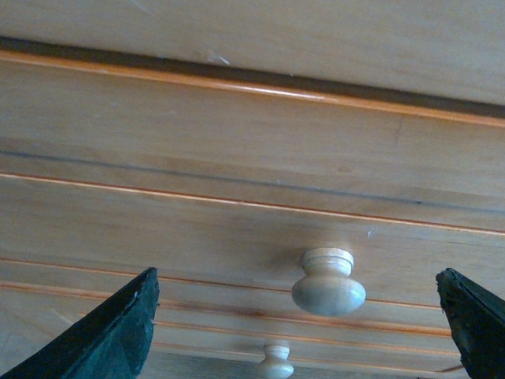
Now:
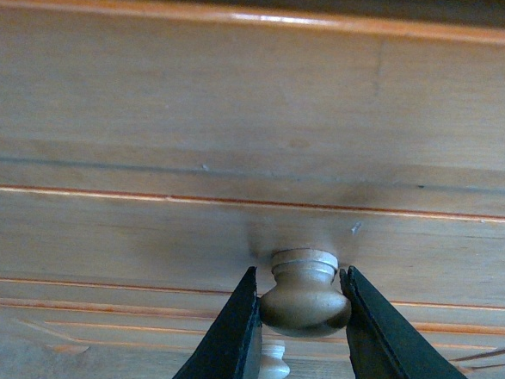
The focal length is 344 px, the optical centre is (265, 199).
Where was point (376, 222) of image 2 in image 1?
[385, 227]
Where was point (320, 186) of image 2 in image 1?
[351, 198]
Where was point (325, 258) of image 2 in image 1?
[345, 256]
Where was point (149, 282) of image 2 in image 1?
[198, 271]
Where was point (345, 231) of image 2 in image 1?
[363, 234]
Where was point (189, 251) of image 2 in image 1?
[243, 244]
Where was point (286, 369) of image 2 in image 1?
[291, 369]
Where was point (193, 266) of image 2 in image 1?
[241, 258]
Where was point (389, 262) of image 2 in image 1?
[391, 261]
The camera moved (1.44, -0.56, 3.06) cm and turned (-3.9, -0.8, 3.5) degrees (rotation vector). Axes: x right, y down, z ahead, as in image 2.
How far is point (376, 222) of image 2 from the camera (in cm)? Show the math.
Match in image 1: (385, 227)
Lens distortion: small
Corrected for the turn = (385, 227) rotated by (3.9, 0.8, -3.5) degrees = (391, 196)
Disparity in y = 196 - 222 = -26 px
Pixels from centre = 196 - 199 = -3 px
Depth = (focal length * move down - pixels from centre * move ahead) / disparity = (344 * (-0.56) - (-3) * 3.06) / (-26) = (-192.64 - (-9.18)) / (-26) = -183.46 / (-26) = 7.1 cm
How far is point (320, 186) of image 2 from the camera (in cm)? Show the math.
Match in image 1: (351, 198)
Lens distortion: small
Corrected for the turn = (351, 198) rotated by (3.9, 0.8, -3.5) degrees = (355, 169)
Disparity in x = 355 - 320 = 35 px
Pixels from centre = 355 - 265 = 90 px
Depth = (focal length * move right - pixels from centre * move ahead) / disparity = (344 * 1.44 - 90 * 3.06) / 35 = (495.36 - 275.4) / 35 = 219.96 / 35 = 6.3 cm
